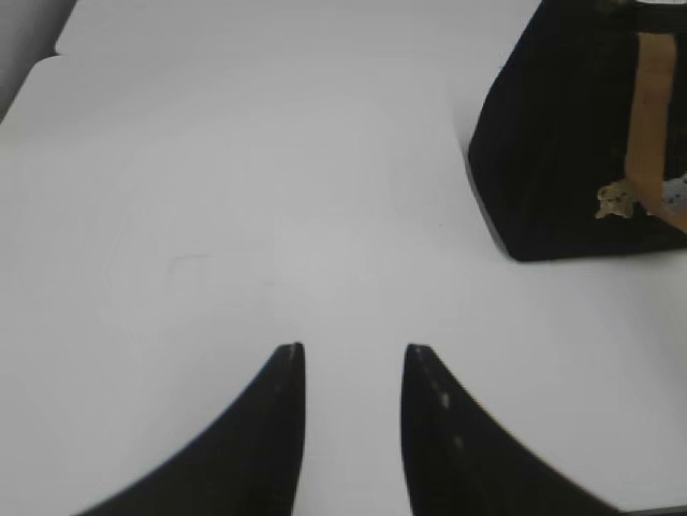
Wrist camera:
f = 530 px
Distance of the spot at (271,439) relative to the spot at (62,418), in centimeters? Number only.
28.6

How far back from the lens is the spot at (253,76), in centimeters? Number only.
55.7

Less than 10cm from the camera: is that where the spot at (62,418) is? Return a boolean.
false

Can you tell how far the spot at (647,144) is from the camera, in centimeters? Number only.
32.9

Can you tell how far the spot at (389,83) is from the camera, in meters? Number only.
0.544

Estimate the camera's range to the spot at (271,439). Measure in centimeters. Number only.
8.0

